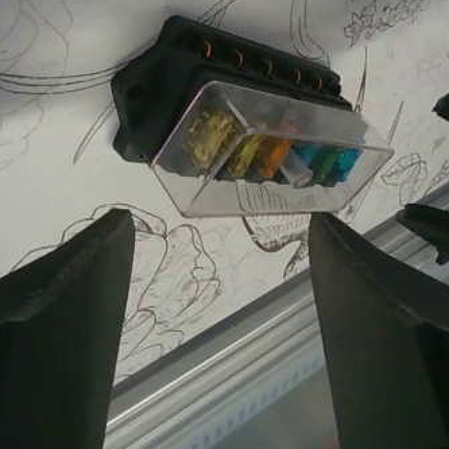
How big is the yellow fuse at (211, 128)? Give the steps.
Actual span ≈ 1.8 cm
Opposite edges: (191, 159), (223, 112)
Span in pixels = √((223 - 191)² + (159 - 112)²) = 57 px
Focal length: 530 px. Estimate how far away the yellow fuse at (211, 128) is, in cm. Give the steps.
Distance = focal length · actual span / span in pixels = 530 · 1.8 / 57 = 16.7 cm
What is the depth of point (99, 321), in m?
0.112
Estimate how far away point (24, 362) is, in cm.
7.1
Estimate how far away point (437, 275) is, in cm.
50.7
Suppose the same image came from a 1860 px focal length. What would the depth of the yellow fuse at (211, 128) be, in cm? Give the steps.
Distance = focal length · actual span / span in pixels = 1860 · 1.8 / 57 = 58.7 cm
